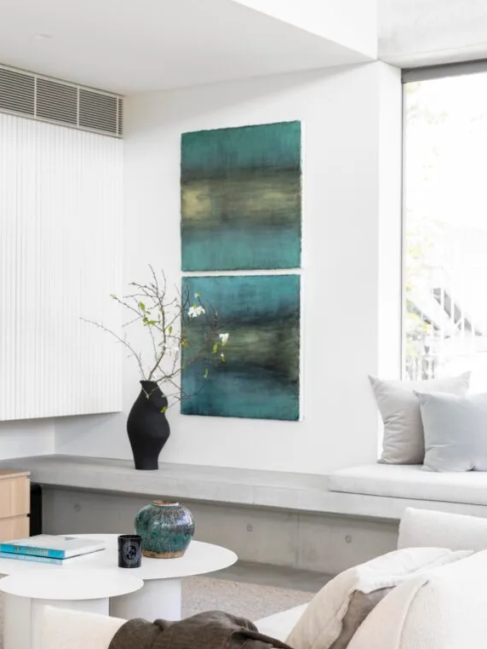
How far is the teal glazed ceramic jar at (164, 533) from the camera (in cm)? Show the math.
Edge pixels: (134, 529), (194, 529)
Physical span ≈ 22.4 cm
Span in pixels = 194 - 134 = 60 px
Focal length ≈ 1090 px
Depth = focal length · physical span / span in pixels = 1090 · 22.4 / 60 = 406.9 cm
